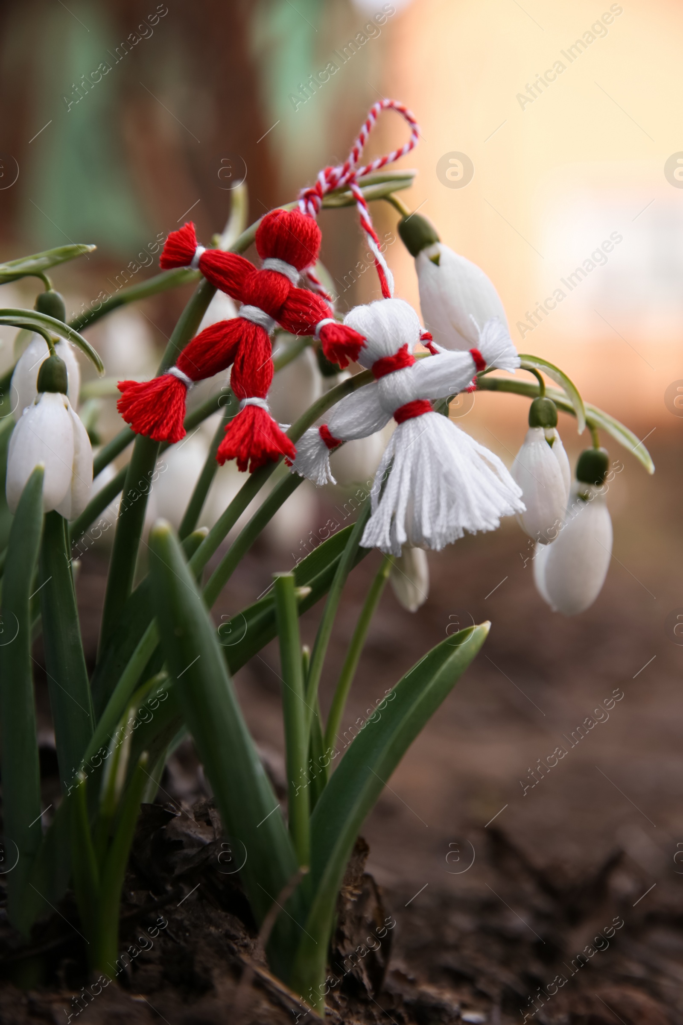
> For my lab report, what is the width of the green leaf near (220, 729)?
8mm
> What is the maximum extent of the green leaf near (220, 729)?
68mm
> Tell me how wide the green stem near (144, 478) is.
4mm
